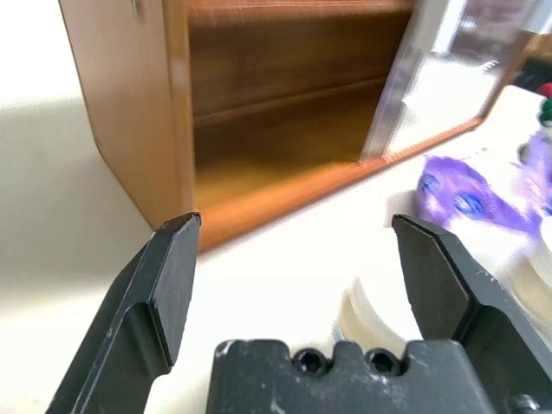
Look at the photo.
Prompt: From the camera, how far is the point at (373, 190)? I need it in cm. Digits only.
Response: 31.7

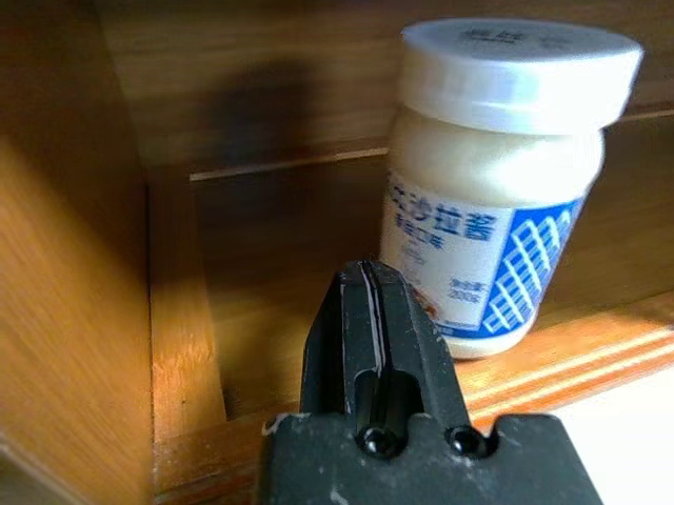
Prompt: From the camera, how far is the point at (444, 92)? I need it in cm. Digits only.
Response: 9.3

